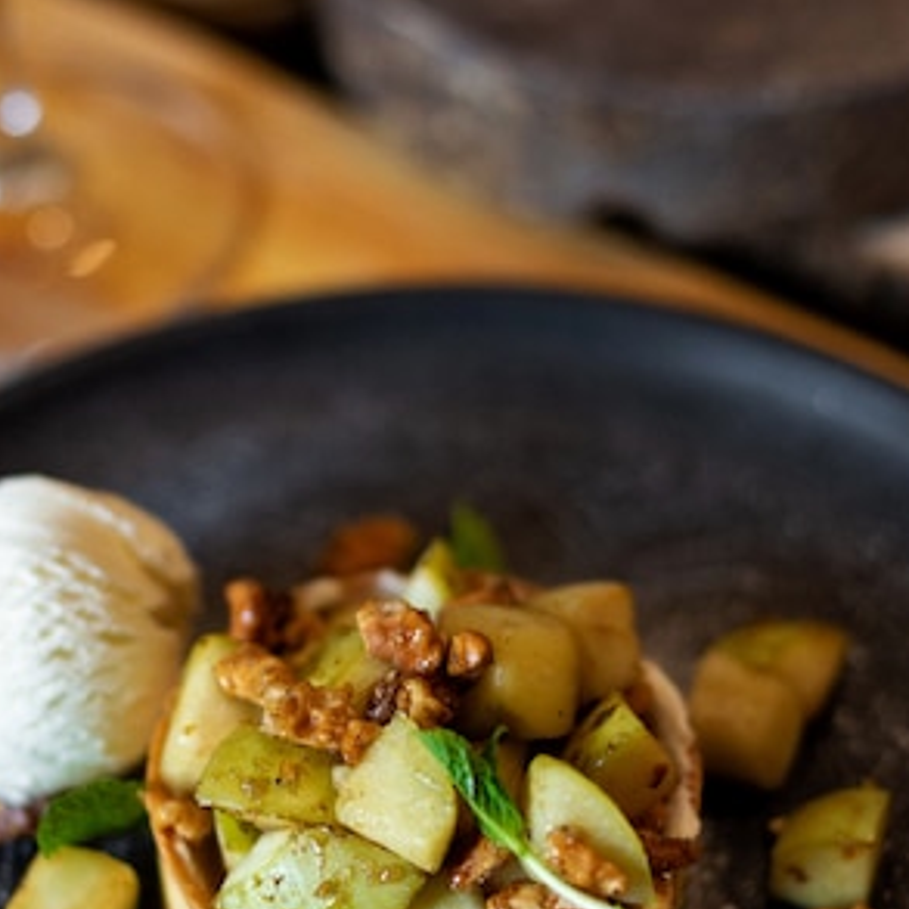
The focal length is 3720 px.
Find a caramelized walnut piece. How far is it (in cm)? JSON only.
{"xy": [286, 699], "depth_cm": 54.6}
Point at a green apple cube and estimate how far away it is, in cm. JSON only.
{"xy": [317, 895], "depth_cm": 53.3}
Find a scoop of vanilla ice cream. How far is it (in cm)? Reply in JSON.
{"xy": [41, 634], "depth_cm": 57.9}
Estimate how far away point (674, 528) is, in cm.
63.8
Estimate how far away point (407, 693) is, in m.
0.54
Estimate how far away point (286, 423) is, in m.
0.67
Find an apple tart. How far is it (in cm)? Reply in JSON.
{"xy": [426, 823], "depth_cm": 52.8}
